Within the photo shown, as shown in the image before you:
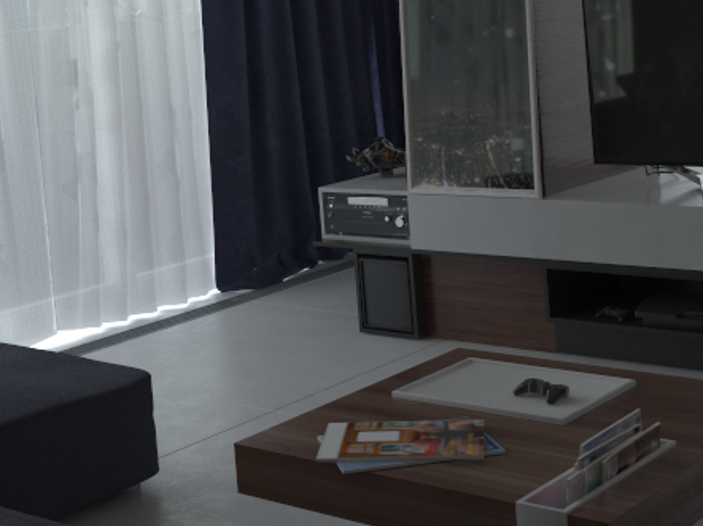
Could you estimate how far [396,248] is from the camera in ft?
16.1

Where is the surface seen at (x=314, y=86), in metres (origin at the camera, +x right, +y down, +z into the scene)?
(-0.16, -0.78, 6.20)

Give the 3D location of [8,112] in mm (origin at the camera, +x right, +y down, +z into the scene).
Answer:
(-1226, -531, 4939)

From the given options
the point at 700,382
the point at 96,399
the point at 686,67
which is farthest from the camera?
the point at 686,67

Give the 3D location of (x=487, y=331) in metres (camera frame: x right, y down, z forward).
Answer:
(0.44, 0.22, 4.81)

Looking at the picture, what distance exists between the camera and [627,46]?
14.6 feet

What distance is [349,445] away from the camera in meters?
2.75

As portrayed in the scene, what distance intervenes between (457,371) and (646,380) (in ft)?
1.33

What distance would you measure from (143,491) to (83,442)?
0.93 feet

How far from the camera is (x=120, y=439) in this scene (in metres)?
3.50

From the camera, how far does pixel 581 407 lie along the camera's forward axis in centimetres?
291

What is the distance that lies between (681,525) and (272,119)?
372 centimetres

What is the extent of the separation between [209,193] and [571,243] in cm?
184

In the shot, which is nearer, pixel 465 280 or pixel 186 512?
pixel 186 512

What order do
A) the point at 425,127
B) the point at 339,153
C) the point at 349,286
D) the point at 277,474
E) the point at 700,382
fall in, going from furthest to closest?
1. the point at 339,153
2. the point at 349,286
3. the point at 425,127
4. the point at 700,382
5. the point at 277,474

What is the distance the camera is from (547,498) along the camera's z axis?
2.52 meters

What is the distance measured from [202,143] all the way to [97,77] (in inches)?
25.2

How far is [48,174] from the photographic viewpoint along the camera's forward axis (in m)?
5.10

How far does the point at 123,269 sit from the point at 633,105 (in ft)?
6.70

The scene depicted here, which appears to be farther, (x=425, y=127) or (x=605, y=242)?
(x=425, y=127)

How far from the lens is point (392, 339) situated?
4972 millimetres

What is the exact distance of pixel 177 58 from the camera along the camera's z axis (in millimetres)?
5596

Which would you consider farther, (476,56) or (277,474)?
(476,56)
